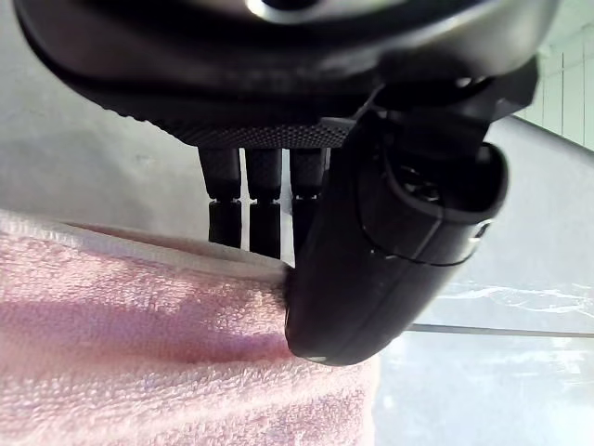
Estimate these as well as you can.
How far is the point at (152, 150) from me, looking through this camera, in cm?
18.4 centimeters

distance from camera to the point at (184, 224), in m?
0.186 meters

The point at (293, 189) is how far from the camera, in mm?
134 millimeters

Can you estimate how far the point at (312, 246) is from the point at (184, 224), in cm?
13.9 centimeters

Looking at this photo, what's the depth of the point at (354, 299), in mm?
73 millimeters

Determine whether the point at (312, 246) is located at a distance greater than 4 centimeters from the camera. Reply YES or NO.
YES

